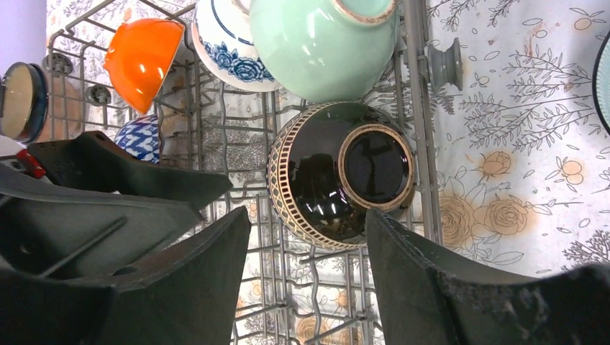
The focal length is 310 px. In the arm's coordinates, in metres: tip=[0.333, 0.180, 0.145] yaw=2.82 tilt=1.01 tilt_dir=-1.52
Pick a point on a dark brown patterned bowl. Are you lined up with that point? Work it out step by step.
Dark brown patterned bowl: at (342, 167)
Going straight down, the gripper lands at: (344, 208)
Gap right in the image ≈ 0.000 m
Gap up in the image ≈ 0.025 m
Image right, in the arm's axes = (cos(yaw), sin(yaw)) = (cos(2.82), sin(2.82)) = (-0.949, 0.316)
Image up, in the arm's axes = (-sin(yaw), cos(yaw)) = (-0.316, -0.949)
Move = gap right × image right + gap up × image up = 0.000 × (-0.949, 0.316) + 0.025 × (-0.316, -0.949) = (-0.008, -0.024) m
New position = tip + move = (0.333, 0.180) + (-0.008, -0.024) = (0.325, 0.156) m
Length of the move = √((-0.008)² + (-0.024)²) = 0.025 m
Lined up (within 0.02 m)? 0.025 ≥ 0.02, so no
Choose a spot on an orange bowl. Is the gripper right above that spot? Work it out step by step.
Orange bowl: at (140, 54)
Going straight down, the gripper lands at: (344, 208)
Gap right in the image ≈ -0.236 m
Gap up in the image ≈ 0.154 m
Image right, in the arm's axes = (cos(yaw), sin(yaw)) = (cos(2.82), sin(2.82)) = (-0.949, 0.316)
Image up, in the arm's axes = (-sin(yaw), cos(yaw)) = (-0.316, -0.949)
Move = gap right × image right + gap up × image up = -0.236 × (-0.949, 0.316) + 0.154 × (-0.316, -0.949) = (0.175, -0.221) m
New position = tip + move = (0.333, 0.180) + (0.175, -0.221) = (0.508, -0.041) m
Length of the move = √(0.175² + (-0.221)²) = 0.282 m
Lined up (within 0.02 m)? 0.282 ≥ 0.02, so no
